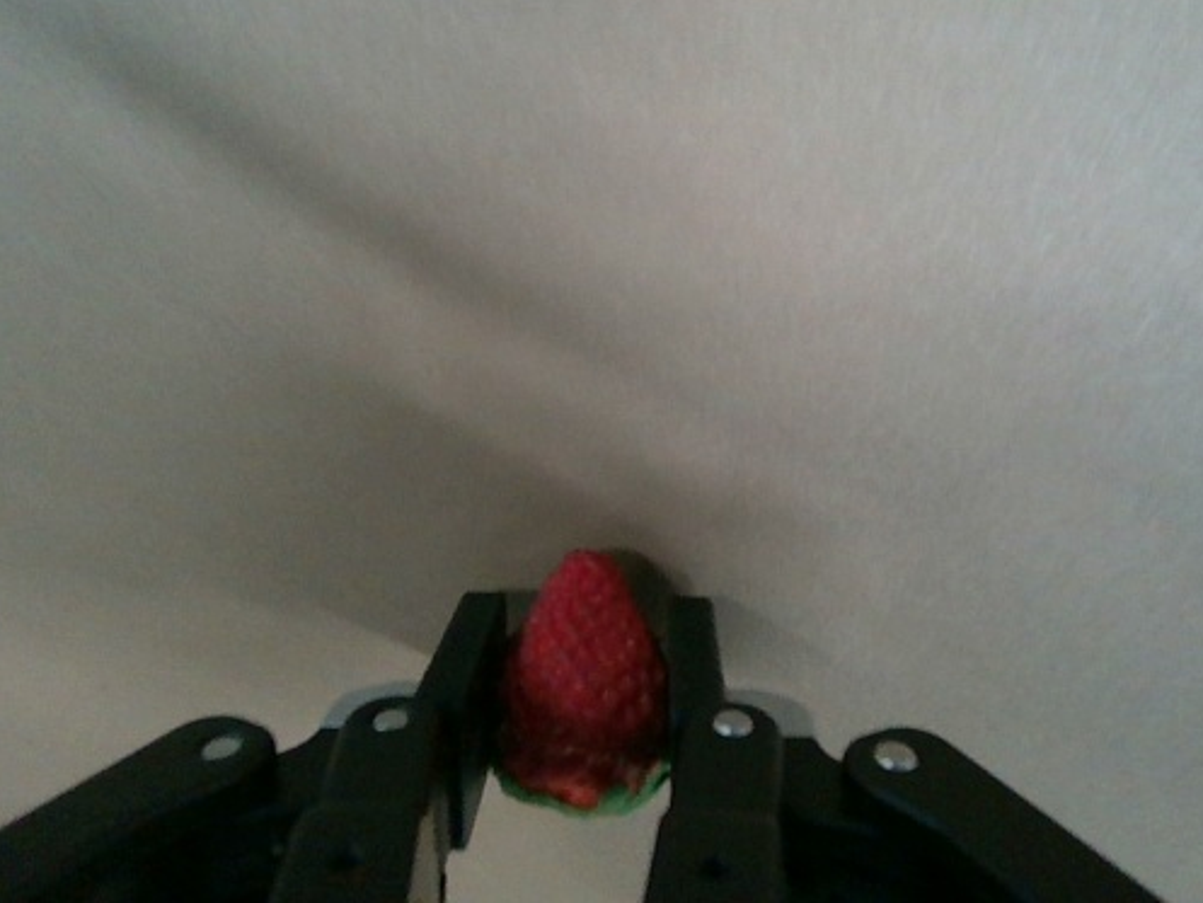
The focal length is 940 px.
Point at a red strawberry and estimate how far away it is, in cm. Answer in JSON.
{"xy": [584, 683], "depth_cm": 13.3}
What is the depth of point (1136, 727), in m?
0.16
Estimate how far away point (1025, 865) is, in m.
0.09
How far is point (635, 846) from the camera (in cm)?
16.5
